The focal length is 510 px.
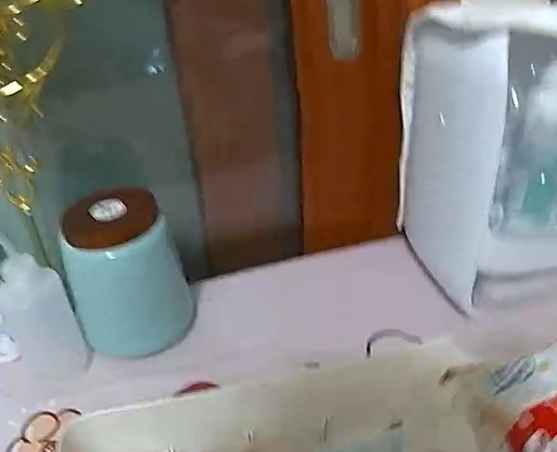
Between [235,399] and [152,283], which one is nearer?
[235,399]

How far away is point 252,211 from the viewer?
1.933ft

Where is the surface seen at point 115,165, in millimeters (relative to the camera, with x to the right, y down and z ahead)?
(-163, -66, 503)

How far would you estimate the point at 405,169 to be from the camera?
54.5 cm

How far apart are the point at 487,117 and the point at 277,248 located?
31.6 cm

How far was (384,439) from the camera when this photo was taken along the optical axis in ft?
1.17

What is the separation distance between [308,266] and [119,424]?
313 mm

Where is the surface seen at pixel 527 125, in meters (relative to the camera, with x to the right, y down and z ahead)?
(0.224, -0.101, 0.413)

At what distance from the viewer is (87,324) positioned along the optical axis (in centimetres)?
43.8

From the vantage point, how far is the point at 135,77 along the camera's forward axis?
46.7 centimetres

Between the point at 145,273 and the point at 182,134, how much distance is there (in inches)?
6.69

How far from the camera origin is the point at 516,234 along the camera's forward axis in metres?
0.43

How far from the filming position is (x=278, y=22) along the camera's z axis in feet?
1.59

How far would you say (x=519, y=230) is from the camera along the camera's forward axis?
431 millimetres

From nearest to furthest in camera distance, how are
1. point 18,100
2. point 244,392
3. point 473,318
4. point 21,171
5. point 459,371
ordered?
1. point 244,392
2. point 459,371
3. point 18,100
4. point 21,171
5. point 473,318

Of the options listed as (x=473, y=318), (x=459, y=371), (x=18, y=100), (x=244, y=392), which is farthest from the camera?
(x=473, y=318)

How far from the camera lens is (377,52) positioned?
20.28 inches

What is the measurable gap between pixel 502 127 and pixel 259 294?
29.8 centimetres

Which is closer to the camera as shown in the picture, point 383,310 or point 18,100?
point 18,100

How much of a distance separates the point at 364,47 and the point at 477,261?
23.9cm

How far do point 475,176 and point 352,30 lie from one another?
195 millimetres

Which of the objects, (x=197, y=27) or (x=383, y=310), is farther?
(x=383, y=310)

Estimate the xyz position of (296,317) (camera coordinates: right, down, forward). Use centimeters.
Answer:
(1.8, 9.0, 50.3)
